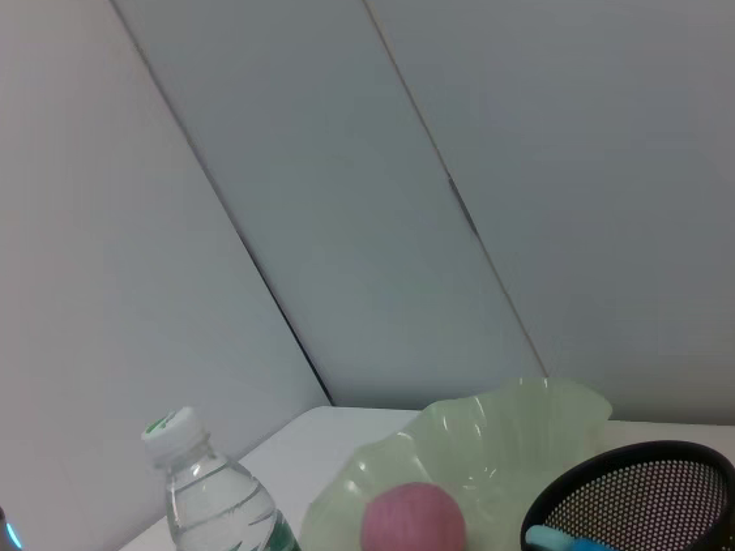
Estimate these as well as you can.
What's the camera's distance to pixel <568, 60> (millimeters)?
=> 475 mm
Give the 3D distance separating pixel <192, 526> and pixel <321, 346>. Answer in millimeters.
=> 502 mm
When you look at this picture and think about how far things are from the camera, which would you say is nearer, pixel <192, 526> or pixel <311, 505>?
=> pixel <192, 526>
